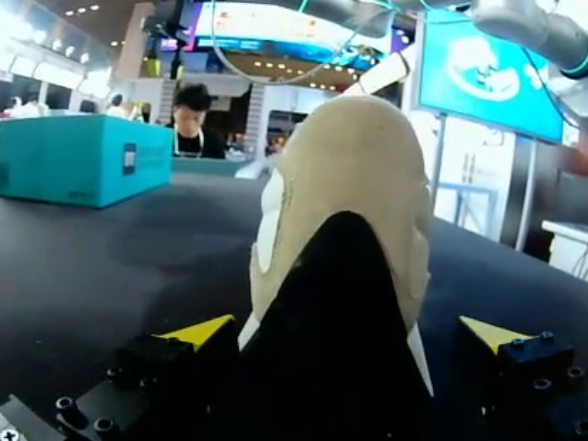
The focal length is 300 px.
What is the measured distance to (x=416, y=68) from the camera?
137.8 cm

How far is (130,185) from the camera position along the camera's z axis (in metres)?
0.501

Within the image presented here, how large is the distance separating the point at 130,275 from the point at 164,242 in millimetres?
92

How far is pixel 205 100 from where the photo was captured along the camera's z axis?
1458 mm

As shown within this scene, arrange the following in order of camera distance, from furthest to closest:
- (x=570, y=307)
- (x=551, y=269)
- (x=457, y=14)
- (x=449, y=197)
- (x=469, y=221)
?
(x=449, y=197) > (x=469, y=221) > (x=457, y=14) > (x=551, y=269) > (x=570, y=307)

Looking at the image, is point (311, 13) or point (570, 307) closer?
point (570, 307)

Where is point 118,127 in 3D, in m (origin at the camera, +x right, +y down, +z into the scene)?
(-0.294, -0.144, 0.418)

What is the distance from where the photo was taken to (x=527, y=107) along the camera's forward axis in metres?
1.301

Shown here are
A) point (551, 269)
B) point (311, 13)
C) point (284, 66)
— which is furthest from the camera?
point (284, 66)

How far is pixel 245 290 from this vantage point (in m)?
0.220

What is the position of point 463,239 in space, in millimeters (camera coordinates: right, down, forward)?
(273, 34, 435)

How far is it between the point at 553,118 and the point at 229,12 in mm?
6602

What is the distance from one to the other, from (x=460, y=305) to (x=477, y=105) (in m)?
1.582

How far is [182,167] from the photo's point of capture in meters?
1.110

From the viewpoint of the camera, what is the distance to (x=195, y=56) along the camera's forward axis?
5.622 metres

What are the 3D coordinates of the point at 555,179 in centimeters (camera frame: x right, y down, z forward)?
(171.2, -25.7, 142.4)

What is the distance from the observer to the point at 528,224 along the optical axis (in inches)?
60.65

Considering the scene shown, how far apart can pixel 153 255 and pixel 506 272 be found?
37.7 cm

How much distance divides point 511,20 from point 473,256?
15.39 inches

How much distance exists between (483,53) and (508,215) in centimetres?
108.5

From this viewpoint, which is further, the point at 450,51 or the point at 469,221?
the point at 469,221

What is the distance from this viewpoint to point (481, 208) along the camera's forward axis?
2.443m

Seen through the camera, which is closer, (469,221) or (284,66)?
(469,221)
